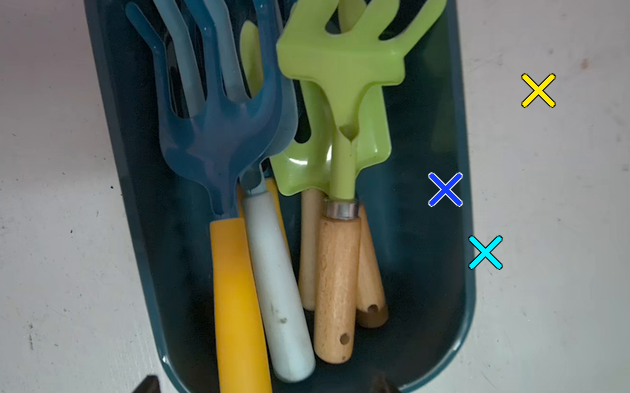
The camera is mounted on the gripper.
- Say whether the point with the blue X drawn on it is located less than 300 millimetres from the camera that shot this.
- yes
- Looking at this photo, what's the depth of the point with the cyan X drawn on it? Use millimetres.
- The depth is 254 millimetres.
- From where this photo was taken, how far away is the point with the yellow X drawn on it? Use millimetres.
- It's roughly 252 millimetres from the lens.
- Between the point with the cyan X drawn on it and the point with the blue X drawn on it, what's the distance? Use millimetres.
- Around 98 millimetres, point to point.
